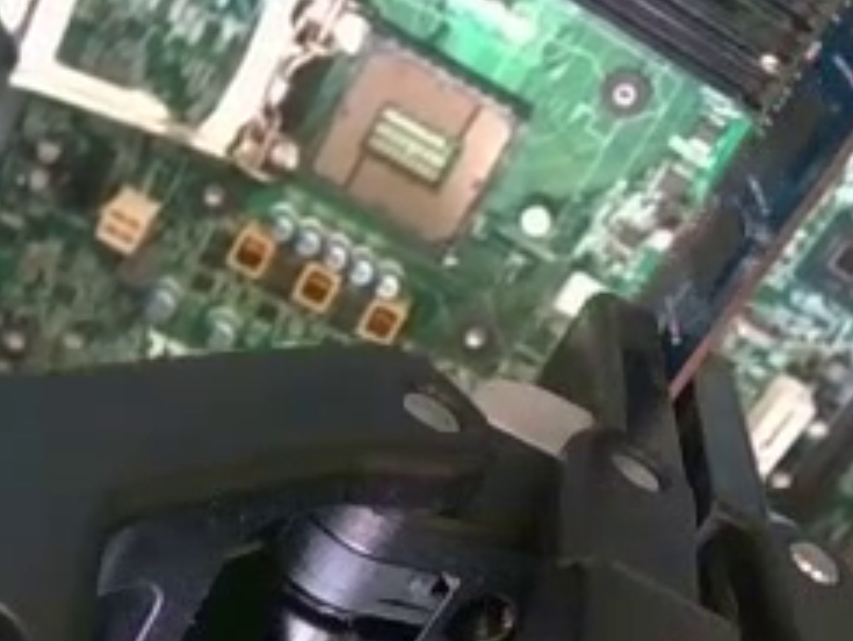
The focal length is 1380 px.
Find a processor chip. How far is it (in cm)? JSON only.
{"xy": [416, 137], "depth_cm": 33.8}
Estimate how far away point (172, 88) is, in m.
0.33
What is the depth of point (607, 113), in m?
0.34
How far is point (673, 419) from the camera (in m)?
0.14
